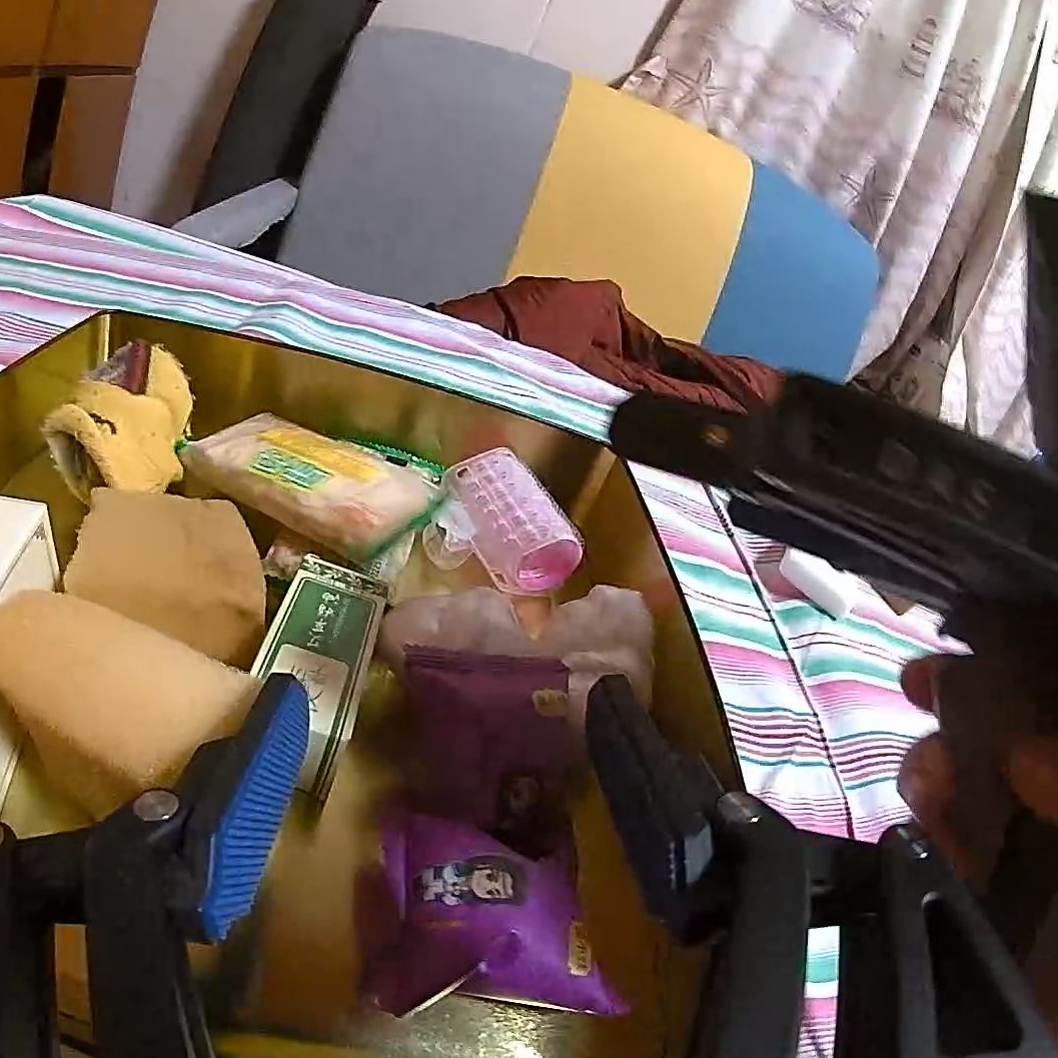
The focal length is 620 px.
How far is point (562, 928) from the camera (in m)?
0.12
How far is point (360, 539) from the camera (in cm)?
20.3
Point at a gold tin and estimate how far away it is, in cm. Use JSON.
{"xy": [641, 529], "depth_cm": 25.0}
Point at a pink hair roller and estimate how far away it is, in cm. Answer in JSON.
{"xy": [510, 523], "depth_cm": 25.6}
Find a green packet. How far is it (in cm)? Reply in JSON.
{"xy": [320, 644], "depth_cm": 16.8}
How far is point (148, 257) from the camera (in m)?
0.45
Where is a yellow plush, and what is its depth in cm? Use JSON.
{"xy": [130, 423], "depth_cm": 21.5}
